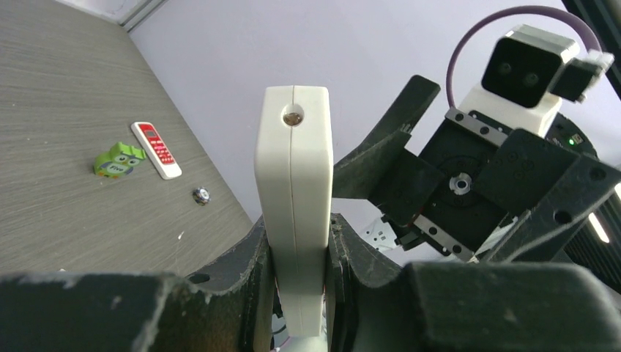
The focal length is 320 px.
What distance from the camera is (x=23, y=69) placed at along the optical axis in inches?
19.39

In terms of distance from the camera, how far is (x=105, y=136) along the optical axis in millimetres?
564

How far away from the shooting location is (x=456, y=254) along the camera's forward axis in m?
0.220

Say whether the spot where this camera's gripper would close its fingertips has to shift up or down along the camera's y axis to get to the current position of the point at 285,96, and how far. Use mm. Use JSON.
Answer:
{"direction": "up", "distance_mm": 41}

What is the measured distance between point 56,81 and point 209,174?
368mm

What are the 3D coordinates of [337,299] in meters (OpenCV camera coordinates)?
(0.007, 0.032, 0.083)

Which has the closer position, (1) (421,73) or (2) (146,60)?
(1) (421,73)

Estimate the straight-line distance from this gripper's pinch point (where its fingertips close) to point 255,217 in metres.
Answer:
0.767

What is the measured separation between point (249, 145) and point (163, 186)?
29.5 cm

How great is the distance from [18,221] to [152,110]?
0.431 meters

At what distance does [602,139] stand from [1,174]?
1139mm

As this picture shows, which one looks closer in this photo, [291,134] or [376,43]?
[291,134]

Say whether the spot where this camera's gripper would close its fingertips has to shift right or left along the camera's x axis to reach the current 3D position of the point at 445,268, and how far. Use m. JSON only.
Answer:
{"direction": "right", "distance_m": 0.018}

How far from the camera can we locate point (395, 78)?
2.619 feet

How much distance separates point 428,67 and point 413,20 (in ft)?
0.386

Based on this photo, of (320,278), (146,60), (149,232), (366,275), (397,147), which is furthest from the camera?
(146,60)

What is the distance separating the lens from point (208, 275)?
0.073 metres

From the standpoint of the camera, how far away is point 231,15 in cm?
83.5

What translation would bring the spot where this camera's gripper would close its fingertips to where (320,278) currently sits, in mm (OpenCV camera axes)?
(7, 19, -32)

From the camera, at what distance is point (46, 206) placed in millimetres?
408

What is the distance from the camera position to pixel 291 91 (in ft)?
0.299

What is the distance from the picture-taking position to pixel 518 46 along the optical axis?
20.3 cm

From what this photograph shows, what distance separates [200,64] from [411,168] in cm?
79.2

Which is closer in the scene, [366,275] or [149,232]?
[366,275]

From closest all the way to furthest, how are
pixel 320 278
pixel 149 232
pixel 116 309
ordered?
pixel 116 309
pixel 320 278
pixel 149 232

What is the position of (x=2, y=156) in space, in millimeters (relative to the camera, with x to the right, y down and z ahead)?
(-388, -26, 394)

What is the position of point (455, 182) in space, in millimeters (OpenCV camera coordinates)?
(107, 4, 232)
